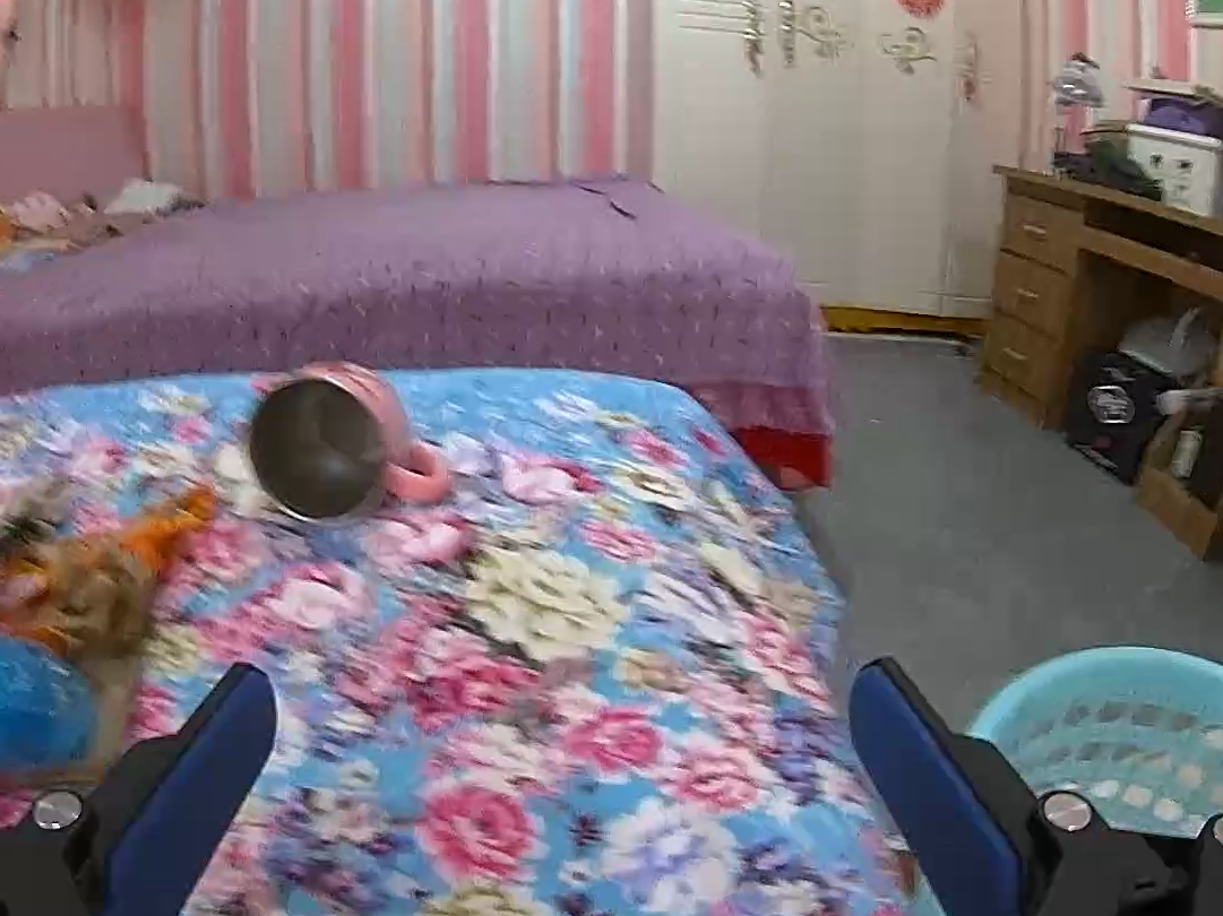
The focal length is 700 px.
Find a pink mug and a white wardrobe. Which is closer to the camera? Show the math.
Pink mug: at (333, 444), depth ≈ 35.8 cm
White wardrobe: at (836, 16), depth ≈ 196.6 cm
Depths: 35.8 < 196.6
Answer: pink mug
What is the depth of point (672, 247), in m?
1.089
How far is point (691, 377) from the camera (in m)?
1.044
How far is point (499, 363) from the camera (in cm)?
103.5
